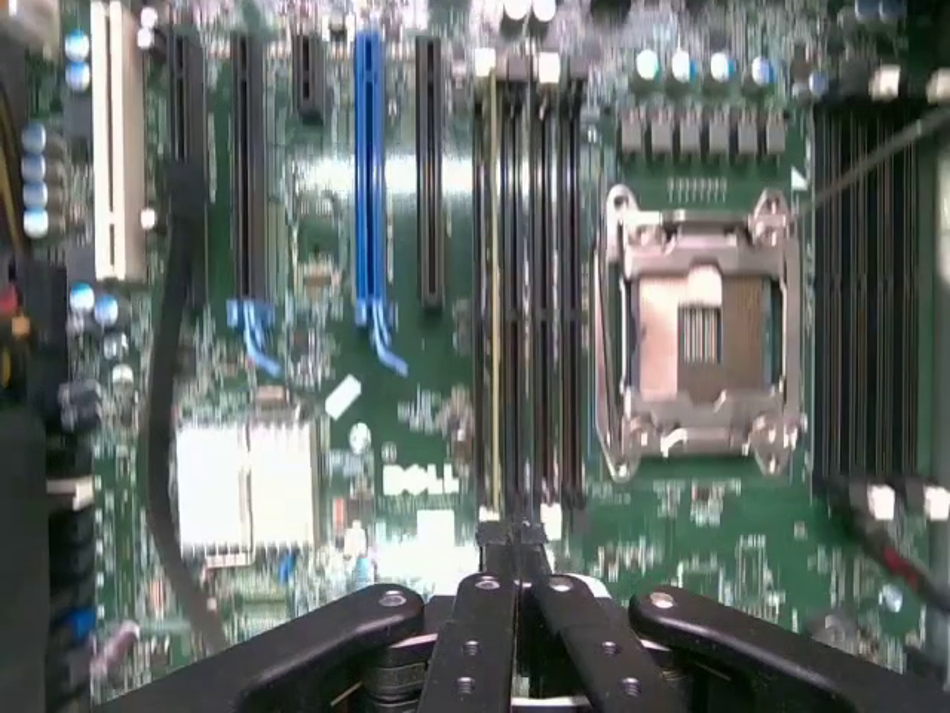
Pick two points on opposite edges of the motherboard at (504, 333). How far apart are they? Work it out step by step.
True span ≈ 30.9 cm
Edges: (70, 350), (932, 317)
Apparent span = √((932 - 70)² + (350 - 317)²) = 863 px
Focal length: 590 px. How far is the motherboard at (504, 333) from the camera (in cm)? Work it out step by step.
Distance from the camera = focal length × true span / apparent span = 590 × 30.9 / 863 = 21.1 cm
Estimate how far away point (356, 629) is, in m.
0.091
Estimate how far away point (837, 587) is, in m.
0.216
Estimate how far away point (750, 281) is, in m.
0.209
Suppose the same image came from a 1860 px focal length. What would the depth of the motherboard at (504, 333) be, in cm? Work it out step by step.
Distance from the camera = focal length × true span / apparent span = 1860 × 30.9 / 863 = 66.6 cm
